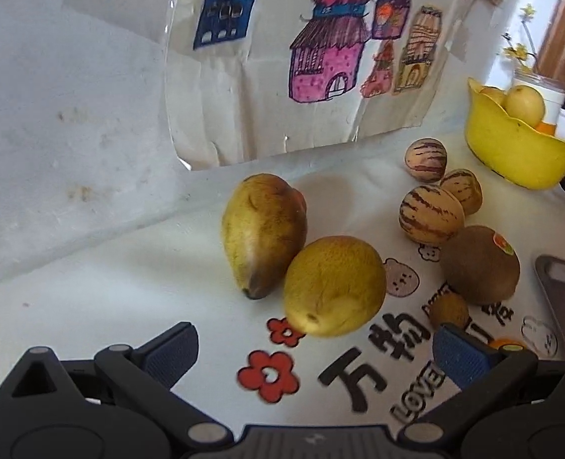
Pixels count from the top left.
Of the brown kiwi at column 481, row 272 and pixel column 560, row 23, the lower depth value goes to the brown kiwi at column 481, row 272.
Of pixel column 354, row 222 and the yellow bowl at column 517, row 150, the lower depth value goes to pixel column 354, row 222.
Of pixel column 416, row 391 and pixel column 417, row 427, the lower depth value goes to pixel column 417, row 427.
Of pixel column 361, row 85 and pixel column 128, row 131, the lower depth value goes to pixel column 128, row 131.
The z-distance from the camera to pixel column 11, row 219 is 17 cm.
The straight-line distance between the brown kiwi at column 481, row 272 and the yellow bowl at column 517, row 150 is 27 cm.
